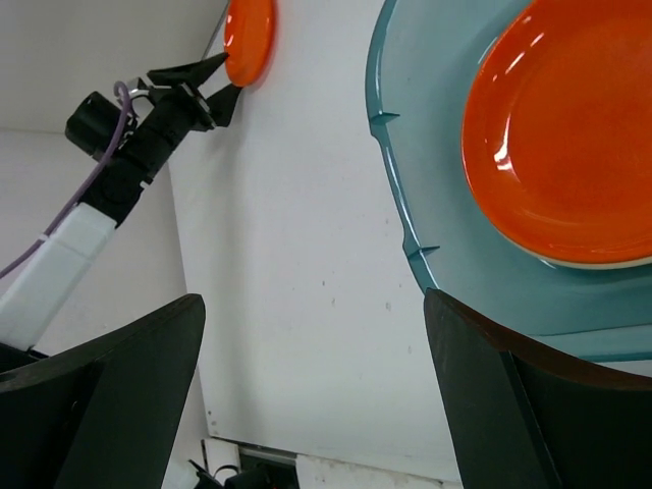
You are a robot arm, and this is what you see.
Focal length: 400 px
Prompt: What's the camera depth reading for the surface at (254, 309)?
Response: From the viewpoint of this photo, the surface at (254, 309) is 0.635 m away.

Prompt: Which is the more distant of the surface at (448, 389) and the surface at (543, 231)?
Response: Measured from the camera, the farther of the surface at (448, 389) and the surface at (543, 231) is the surface at (543, 231).

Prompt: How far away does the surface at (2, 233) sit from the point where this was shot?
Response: The depth at the surface at (2, 233) is 0.796 m.

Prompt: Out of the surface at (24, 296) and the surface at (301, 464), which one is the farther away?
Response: Between the surface at (24, 296) and the surface at (301, 464), the more distant from the lens is the surface at (301, 464).

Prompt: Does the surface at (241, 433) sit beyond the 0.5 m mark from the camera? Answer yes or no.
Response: Yes

